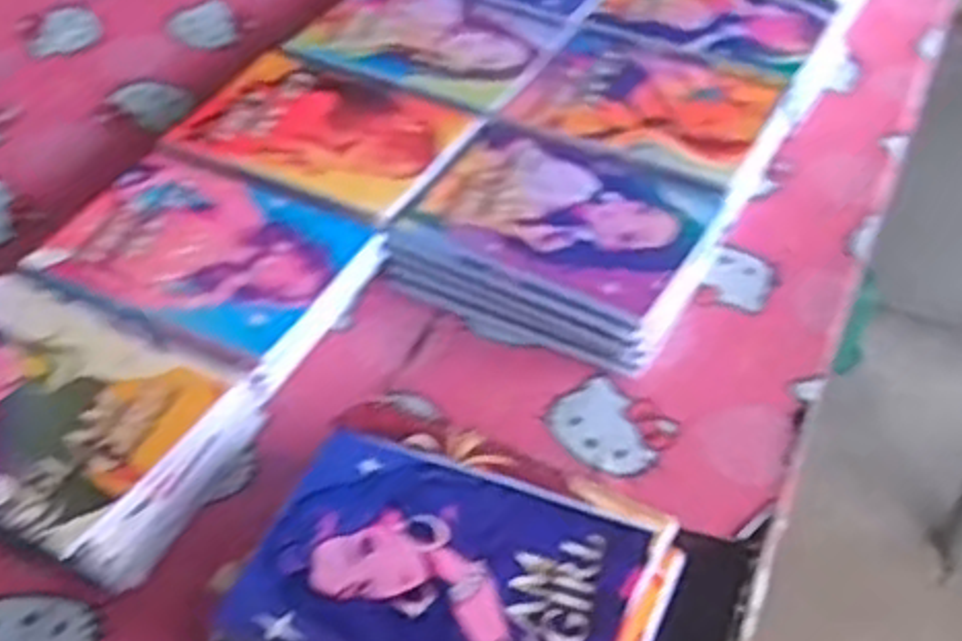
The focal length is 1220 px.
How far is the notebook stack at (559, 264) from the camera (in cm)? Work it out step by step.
Opposite edges: (424, 190), (692, 293)
Actual size ≈ 20.9 cm
Size in the image = √((692 - 424)² + (293 - 190)²) = 287 px
Distance from the camera = focal length × actual size / size in the image = 1220 × 20.9 / 287 = 88.8 cm
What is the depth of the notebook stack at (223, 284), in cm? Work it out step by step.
Opposite edges: (19, 267), (383, 239)
Actual size ≈ 25.4 cm
Size in the image = √((383 - 19)² + (267 - 239)²) = 365 px
Distance from the camera = focal length × actual size / size in the image = 1220 × 25.4 / 365 = 84.9 cm
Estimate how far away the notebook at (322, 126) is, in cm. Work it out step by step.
Opposite edges: (162, 142), (481, 122)
Actual size ≈ 24.8 cm
Size in the image = √((481 - 162)² + (142 - 122)²) = 320 px
Distance from the camera = focal length × actual size / size in the image = 1220 × 24.8 / 320 = 94.5 cm
